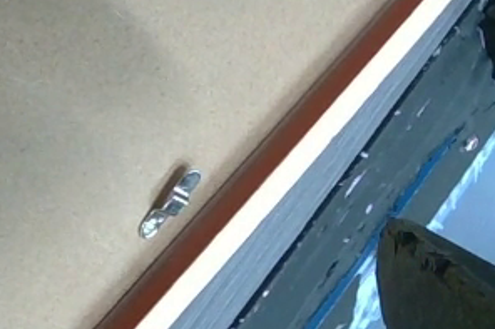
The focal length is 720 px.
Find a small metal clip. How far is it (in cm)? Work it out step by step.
Pixel: (176, 201)
Endpoints: (143, 238), (200, 172)
Span in the image = √((200 - 143)² + (238 - 172)²) = 87 px
Real span ≈ 2.4 cm
Distance = focal length × real span / span in the image = 720 × 2.4 / 87 = 19.9 cm
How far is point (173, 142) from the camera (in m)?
0.19
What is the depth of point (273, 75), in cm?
20.7
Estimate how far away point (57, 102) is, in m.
0.16
